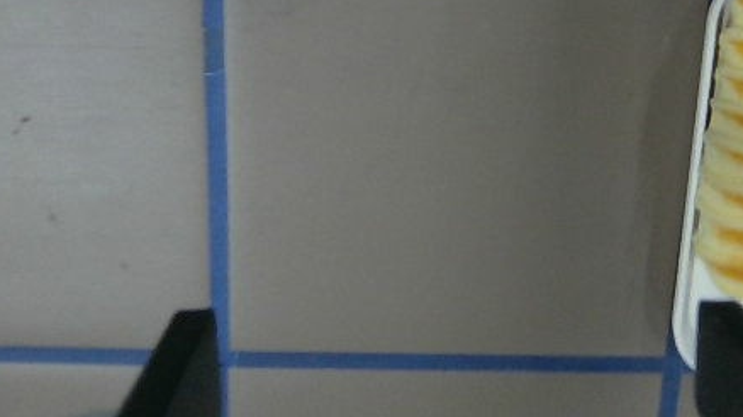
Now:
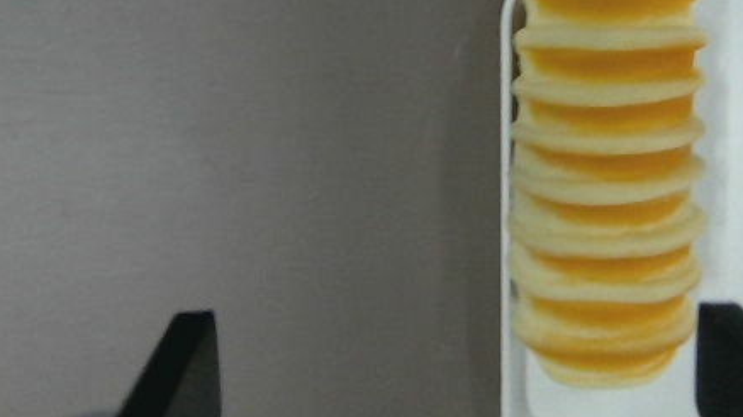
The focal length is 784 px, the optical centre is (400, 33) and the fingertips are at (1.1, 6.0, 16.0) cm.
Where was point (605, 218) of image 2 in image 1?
out of view
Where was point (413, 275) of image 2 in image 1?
[611, 212]
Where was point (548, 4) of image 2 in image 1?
out of view
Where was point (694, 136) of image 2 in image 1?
out of view
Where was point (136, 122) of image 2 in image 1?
[412, 82]
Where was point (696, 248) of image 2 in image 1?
out of view
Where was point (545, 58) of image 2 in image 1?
out of view
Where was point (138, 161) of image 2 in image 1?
[410, 113]
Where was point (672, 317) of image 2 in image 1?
out of view
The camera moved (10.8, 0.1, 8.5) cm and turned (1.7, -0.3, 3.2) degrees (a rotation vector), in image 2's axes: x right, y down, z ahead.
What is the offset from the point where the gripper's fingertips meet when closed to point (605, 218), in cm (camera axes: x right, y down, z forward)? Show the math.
Same point in image 1: out of view, so can't triangulate
Depth by eye: about 25.5 cm
Right of the camera = (x - centre x) * depth / focal length = (605 - 400) * 25.5 / 784 = 6.7 cm
Down from the camera = (y - centre y) * depth / focal length = (218 - 33) * 25.5 / 784 = 6.0 cm
From the fingertips = (right, down, depth) - fingertips = (6.7, 6.0, 25.5) - (1.1, 6.0, 16.0) = (5.6, 0.0, 9.5) cm
Between the fingers? no
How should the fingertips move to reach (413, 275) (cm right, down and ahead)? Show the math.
Same point in image 1: (611, 212)
Lens distortion: small
Without the rotation = (611, 212) rotated by (-1.7, 0.3, -3.2) degrees = (627, 225)
Disparity in x = 627 - 413 = 214 px
Pixels from centre = 627 - 400 = 227 px
Depth = (focal length * move right - pixels from centre * move ahead) / disparity = (784 * 10.8 - 227 * 8.5) / 214 = (8467.2 - 1929.5) / 214 = 6537.7 / 214 = 30.6 cm
Right of the camera = (x - centre x) * depth / focal length = (413 - 400) * 30.6 / 784 = 0.5 cm
Down from the camera = (y - centre y) * depth / focal length = (275 - 33) * 30.6 / 784 = 9.4 cm
From the fingertips = (right, down, depth) - fingertips = (0.5, 9.4, 30.6) - (1.1, 6.0, 16.0) = (-0.6, 3.4, 14.6) cm
Between the fingers? no
